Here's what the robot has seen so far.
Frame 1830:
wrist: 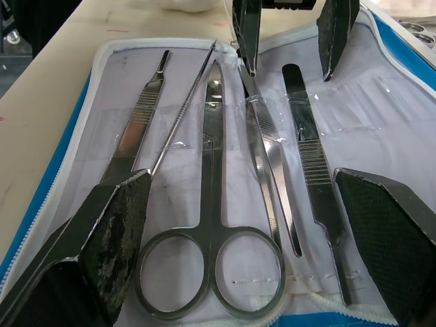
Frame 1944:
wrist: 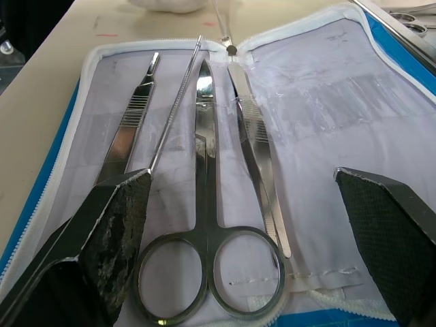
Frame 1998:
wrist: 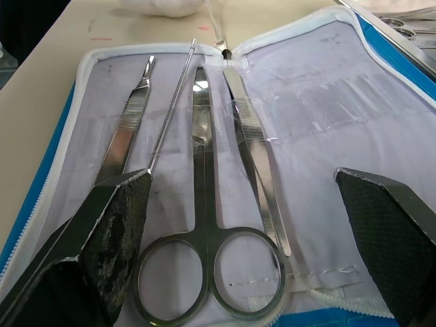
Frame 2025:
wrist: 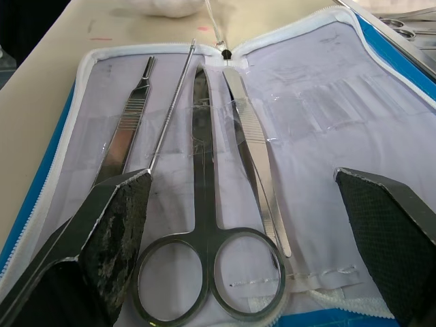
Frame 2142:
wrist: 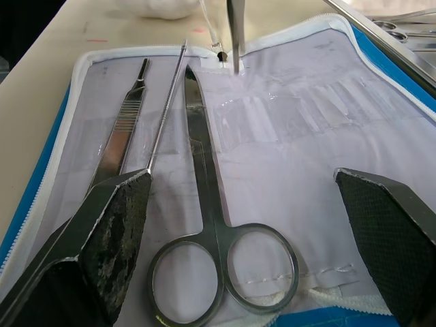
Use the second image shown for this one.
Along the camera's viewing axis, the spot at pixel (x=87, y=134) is 11.5 centimetres out.
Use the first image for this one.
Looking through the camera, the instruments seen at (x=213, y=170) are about 10.4 centimetres away.
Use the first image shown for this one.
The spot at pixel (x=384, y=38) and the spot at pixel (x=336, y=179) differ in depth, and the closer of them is the spot at pixel (x=336, y=179).
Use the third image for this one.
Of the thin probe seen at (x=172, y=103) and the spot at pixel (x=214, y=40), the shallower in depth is the thin probe seen at (x=172, y=103).
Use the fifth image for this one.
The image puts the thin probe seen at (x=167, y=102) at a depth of 13.1 centimetres.
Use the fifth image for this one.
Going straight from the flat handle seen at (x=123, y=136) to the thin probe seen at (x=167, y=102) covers 2.8 centimetres.
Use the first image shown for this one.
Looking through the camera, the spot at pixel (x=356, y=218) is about 8.7 centimetres away.
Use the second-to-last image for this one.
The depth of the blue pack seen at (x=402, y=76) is 12.8 centimetres.
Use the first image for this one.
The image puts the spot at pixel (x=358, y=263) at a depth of 8.0 centimetres.
